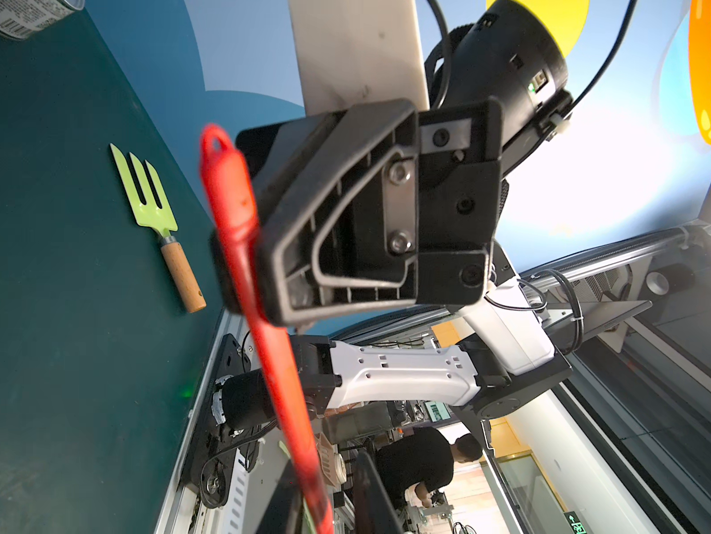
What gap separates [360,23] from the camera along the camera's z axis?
0.343 ft

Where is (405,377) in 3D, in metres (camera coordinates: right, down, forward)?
(0.059, 0.127, 0.363)

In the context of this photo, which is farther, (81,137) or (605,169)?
(605,169)

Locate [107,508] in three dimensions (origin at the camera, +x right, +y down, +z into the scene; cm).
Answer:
(-17.5, 15.9, 18.3)

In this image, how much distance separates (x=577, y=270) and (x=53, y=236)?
85.4 cm

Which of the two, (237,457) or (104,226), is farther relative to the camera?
(237,457)

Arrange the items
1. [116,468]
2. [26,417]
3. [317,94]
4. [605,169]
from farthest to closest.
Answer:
[605,169]
[116,468]
[26,417]
[317,94]

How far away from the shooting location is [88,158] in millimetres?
268

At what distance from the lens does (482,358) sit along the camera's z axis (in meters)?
0.400

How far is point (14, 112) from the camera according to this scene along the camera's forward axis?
213mm

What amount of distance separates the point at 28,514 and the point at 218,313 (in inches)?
10.94

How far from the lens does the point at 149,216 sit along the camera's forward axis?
12.55 inches

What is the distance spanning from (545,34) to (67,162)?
1.178 ft

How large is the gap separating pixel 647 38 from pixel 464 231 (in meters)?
0.638

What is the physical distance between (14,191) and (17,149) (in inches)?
1.40

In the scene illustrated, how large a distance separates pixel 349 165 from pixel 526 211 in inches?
25.70

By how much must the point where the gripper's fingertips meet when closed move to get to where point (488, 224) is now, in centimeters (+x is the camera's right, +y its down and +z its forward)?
(5.7, -7.1, 2.6)

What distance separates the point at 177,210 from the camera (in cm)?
38.9

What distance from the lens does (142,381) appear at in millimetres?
247

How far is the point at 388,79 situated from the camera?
11.4 centimetres

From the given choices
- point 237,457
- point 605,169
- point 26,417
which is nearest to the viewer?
point 26,417

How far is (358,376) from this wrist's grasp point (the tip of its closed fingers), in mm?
257

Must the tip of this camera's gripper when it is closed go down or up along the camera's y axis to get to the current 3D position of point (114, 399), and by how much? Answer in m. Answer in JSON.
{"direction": "down", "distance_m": 0.041}

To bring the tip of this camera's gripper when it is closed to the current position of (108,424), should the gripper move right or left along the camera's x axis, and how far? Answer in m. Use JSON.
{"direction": "left", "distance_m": 0.181}

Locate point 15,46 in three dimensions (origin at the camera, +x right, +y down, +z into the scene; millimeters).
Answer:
(-277, -168, 233)

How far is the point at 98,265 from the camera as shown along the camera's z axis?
0.240 metres

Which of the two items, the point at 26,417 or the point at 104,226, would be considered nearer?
the point at 26,417
